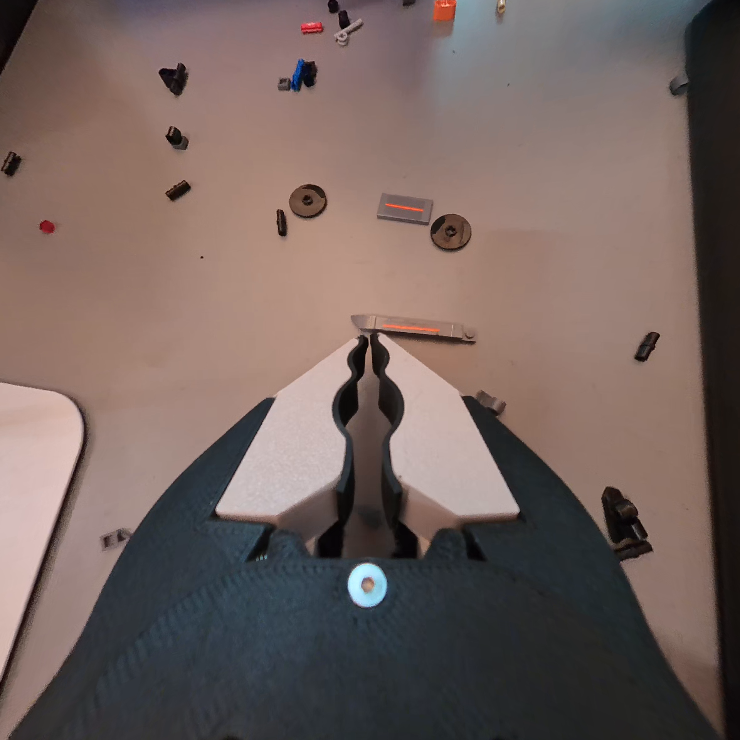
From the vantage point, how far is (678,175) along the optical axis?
18.4 centimetres

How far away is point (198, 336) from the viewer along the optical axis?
186 mm

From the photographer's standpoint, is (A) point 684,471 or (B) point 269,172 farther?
(B) point 269,172

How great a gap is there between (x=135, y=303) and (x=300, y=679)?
0.728 feet

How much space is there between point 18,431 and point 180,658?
0.222m

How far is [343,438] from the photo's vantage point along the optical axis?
81 mm

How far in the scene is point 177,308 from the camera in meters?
0.191

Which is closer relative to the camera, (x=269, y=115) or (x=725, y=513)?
(x=725, y=513)

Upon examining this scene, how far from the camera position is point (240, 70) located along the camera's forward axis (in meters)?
0.228

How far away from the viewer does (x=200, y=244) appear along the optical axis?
199 mm

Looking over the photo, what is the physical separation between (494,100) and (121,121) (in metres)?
0.264

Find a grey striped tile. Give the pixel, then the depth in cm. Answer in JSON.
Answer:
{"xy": [405, 208], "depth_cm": 19.1}

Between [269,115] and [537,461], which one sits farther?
[269,115]

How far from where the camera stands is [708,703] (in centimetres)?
13.1

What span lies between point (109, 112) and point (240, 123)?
0.104 meters

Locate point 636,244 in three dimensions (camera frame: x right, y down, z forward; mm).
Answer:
(152, -71, 177)

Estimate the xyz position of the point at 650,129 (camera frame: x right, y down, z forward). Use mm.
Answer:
(173, -148, 191)

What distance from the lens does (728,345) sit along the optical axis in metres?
0.152
